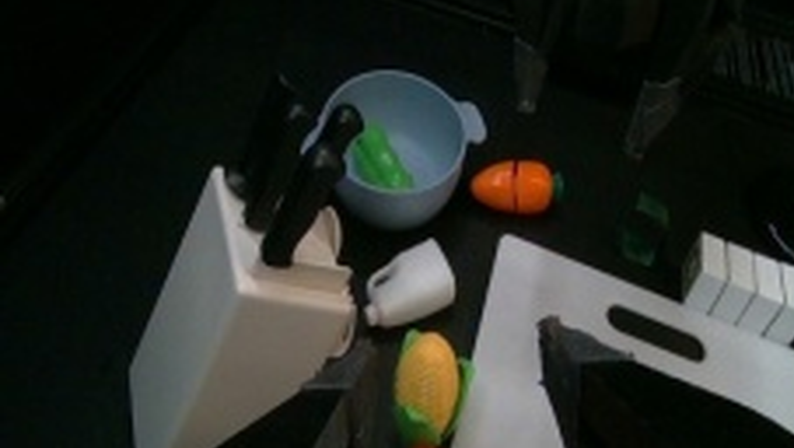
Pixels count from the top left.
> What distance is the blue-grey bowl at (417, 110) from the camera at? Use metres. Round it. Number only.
0.50
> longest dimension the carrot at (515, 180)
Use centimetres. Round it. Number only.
7
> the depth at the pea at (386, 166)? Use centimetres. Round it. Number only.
46
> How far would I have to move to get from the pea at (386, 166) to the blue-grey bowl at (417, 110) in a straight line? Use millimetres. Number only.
68
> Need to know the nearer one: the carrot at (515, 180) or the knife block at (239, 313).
knife block
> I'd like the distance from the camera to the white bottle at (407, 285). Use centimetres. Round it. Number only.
40
